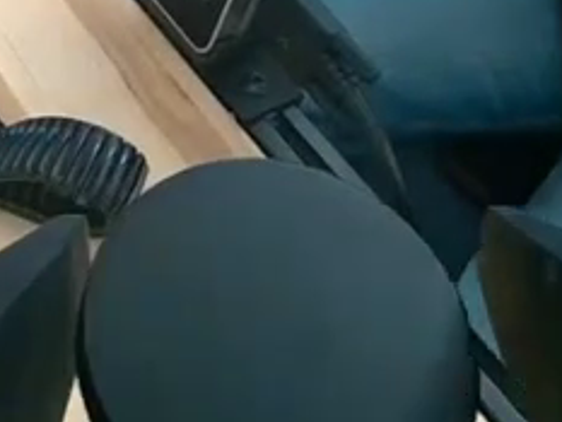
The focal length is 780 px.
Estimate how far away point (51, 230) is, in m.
0.097
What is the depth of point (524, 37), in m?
0.635
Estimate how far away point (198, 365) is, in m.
0.082
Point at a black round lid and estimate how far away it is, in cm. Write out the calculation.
Location: (278, 305)
Opposite edges: (83, 346), (466, 346)
Apparent span = 466 - 83 = 383 px
Real span ≈ 4.4 cm
Depth = focal length · real span / apparent span = 780 · 4.4 / 383 = 9.0 cm
